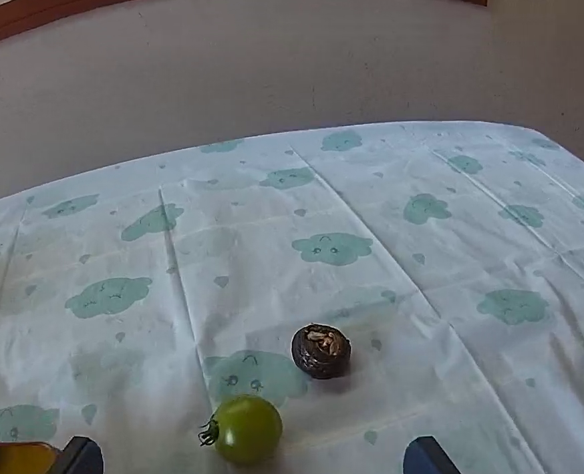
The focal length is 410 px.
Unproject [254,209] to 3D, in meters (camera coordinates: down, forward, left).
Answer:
(-0.027, 0.399, 0.035)

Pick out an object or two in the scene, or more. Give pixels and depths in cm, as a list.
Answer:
- green tomato (247, 438): 18.1 cm
- dark wrinkled fruit (321, 350): 23.4 cm

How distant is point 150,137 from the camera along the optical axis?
0.719 meters

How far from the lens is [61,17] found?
544mm

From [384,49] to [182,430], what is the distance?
79.9cm

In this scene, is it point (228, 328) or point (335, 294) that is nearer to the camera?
point (228, 328)

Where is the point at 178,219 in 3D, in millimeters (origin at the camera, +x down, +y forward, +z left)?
(-19, 388, 109)

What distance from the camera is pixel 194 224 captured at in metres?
0.380

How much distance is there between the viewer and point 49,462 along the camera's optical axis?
14.9cm

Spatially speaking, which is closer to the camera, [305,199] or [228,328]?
[228,328]

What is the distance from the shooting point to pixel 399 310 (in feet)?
0.945

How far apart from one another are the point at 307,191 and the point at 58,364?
28.8 cm

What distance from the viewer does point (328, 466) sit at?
0.625ft

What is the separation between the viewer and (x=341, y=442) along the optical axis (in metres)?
0.202

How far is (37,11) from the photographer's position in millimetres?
520

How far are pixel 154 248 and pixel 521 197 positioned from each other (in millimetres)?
417

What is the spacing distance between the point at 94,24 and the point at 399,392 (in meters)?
0.703

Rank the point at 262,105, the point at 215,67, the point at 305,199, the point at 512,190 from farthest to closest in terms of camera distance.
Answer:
the point at 262,105, the point at 215,67, the point at 512,190, the point at 305,199
